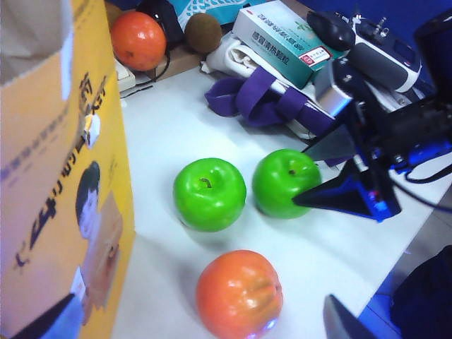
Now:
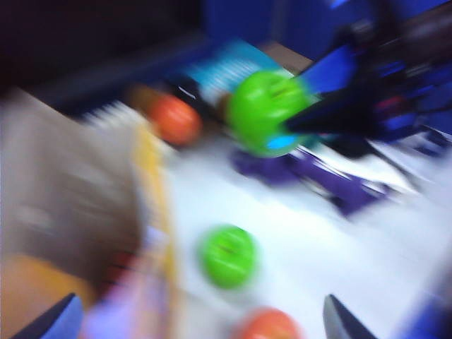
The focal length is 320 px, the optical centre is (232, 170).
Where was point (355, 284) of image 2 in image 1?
[340, 235]
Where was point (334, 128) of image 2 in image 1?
moved
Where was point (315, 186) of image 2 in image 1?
[299, 130]
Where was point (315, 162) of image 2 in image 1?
[302, 100]
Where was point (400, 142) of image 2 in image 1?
[391, 91]
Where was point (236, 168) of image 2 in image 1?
[209, 106]
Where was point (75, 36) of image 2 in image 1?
out of view
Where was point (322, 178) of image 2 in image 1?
[308, 119]
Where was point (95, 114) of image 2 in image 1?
hidden
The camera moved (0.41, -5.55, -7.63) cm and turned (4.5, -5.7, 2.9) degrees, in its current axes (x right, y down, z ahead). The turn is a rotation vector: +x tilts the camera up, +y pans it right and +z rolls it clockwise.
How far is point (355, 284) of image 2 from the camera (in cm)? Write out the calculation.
Same point in image 1: (340, 235)
Lens distortion: small
Without the rotation = (340, 235) rotated by (-4.5, 5.7, -2.9) degrees = (383, 258)
Parallax in x = 383 - 355 = 28 px
Pixels from centre = 383 - 232 = 151 px
Depth = (focal length * move right - pixels from centre * move ahead) / parallax = (320 * 0.41 - 151 * (-7.63)) / 28 = (131.2 - (-1152.13)) / 28 = 1283.33 / 28 = 45.8 cm
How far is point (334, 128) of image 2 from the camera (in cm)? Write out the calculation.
Same point in image 1: it moved, so can't triangulate
Depth: about 25.3 cm
